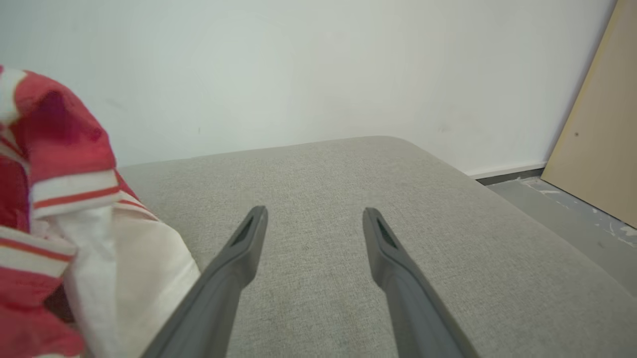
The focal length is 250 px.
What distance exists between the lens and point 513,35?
66.4cm

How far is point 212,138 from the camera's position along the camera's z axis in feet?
2.038

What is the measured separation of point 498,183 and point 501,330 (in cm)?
103.5

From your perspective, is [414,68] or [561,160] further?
[561,160]

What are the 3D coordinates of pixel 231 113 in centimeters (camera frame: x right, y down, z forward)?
(-20.8, -15.9, 60.0)

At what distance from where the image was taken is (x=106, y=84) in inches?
20.11

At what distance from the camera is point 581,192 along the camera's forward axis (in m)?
0.872

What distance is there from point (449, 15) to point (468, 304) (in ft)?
2.267

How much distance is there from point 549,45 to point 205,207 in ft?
3.410

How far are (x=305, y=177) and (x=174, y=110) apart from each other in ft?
1.381

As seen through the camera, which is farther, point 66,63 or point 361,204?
point 66,63

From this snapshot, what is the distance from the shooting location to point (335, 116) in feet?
2.178

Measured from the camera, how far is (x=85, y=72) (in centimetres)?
49.1

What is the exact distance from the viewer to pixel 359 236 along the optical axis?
23.9 cm

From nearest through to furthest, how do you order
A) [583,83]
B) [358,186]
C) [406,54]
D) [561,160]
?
[358,186]
[406,54]
[583,83]
[561,160]

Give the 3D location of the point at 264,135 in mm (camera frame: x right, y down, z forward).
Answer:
(-137, -113, 647)

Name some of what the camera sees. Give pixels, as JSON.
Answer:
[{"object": "garment", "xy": [60, 149]}]

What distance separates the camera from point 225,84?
56.4 cm
